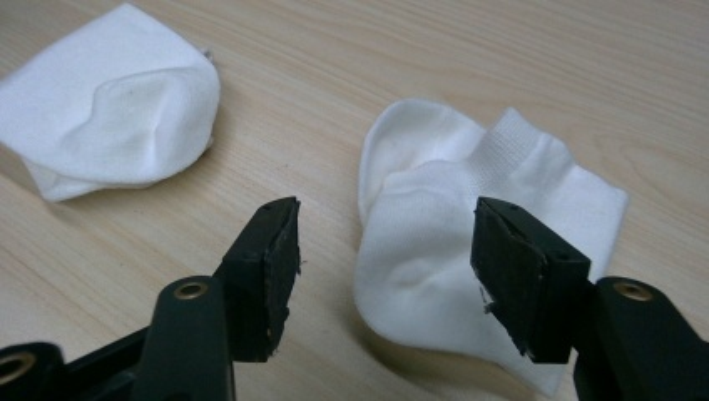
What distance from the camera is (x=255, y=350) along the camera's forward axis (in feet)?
0.232

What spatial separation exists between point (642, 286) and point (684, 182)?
144 mm

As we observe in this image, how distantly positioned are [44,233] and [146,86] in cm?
6.6

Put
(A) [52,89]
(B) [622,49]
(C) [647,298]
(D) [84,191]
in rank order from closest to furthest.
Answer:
(C) [647,298] < (D) [84,191] < (A) [52,89] < (B) [622,49]

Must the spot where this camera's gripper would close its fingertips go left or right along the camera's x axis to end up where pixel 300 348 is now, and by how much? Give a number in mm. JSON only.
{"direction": "left", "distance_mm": 26}

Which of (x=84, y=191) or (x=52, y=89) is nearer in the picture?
(x=84, y=191)

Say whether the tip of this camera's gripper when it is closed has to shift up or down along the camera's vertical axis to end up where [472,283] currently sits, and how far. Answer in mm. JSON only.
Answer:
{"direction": "down", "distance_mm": 20}

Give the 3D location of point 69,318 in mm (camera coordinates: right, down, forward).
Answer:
(-94, 39, 119)

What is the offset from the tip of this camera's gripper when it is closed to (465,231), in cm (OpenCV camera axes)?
(2.8, 0.4, 0.8)

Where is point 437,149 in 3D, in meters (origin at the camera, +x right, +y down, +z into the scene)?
(0.033, -0.020, 0.144)

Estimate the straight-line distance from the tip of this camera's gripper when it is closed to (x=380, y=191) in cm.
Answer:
2.1

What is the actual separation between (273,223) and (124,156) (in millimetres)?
94

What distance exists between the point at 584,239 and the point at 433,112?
71 mm

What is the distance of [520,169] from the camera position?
4.95 inches

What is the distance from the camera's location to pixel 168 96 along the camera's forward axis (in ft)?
0.468

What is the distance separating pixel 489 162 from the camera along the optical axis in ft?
0.428

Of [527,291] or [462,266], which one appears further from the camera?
[462,266]

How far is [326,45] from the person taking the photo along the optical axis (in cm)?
20.1

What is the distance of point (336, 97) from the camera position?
0.591ft

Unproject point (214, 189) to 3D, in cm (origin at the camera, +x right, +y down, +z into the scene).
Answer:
(-5.7, -0.4, 14.8)

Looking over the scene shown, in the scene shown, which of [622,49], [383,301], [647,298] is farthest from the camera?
[622,49]

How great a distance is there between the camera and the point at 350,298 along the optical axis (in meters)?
0.128

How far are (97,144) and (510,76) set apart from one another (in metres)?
0.199

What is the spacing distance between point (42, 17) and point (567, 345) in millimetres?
277

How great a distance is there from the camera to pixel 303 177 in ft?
0.505

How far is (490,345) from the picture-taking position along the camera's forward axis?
11.1 centimetres

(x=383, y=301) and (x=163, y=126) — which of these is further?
(x=163, y=126)
